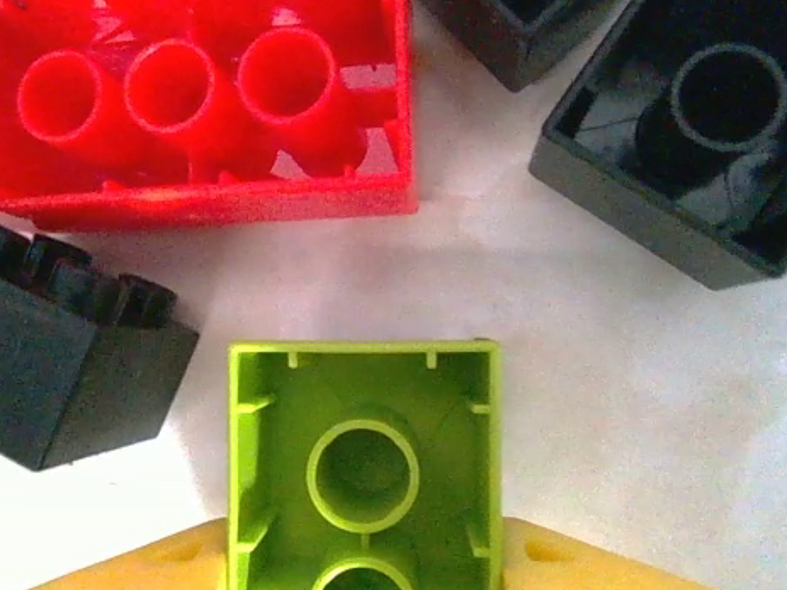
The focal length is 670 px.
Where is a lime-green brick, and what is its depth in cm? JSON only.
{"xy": [368, 475], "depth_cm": 9.0}
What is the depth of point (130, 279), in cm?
9.8
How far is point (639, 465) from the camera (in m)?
0.096
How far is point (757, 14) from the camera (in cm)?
8.1
